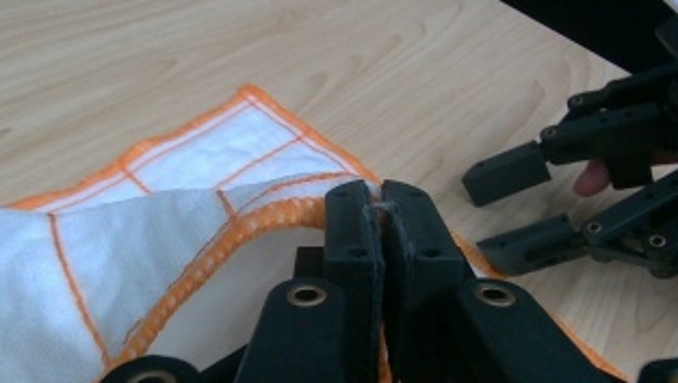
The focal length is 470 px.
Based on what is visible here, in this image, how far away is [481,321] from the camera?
0.066 meters

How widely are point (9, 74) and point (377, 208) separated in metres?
0.245

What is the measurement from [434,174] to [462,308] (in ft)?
0.655

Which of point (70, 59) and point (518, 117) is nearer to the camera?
point (70, 59)

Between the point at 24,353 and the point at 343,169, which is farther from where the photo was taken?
the point at 343,169

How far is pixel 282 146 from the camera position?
25.3 cm

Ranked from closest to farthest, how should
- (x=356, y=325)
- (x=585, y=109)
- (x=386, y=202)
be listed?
1. (x=356, y=325)
2. (x=386, y=202)
3. (x=585, y=109)

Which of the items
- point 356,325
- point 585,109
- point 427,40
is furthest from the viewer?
point 427,40

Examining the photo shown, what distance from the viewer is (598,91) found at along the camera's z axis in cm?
23.3

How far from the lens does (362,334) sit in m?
0.080

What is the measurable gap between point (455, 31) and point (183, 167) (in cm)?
25.3

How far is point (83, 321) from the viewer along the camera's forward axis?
6.58 inches

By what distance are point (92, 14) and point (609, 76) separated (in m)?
0.385

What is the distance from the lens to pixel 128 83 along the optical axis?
0.863ft

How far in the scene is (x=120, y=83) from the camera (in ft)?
0.858

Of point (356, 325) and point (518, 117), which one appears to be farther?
point (518, 117)

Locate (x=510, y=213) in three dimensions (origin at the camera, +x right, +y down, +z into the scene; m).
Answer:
(0.093, 0.012, 0.257)

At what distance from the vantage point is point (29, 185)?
20.7 centimetres

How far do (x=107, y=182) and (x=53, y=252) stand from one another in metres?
0.045

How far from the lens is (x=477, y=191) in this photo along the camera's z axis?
0.817 ft

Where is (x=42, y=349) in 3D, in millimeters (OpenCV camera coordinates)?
(-103, 55, 159)

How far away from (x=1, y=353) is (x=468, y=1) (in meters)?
0.416

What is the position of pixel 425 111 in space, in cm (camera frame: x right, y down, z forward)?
(5.5, -5.1, 30.2)
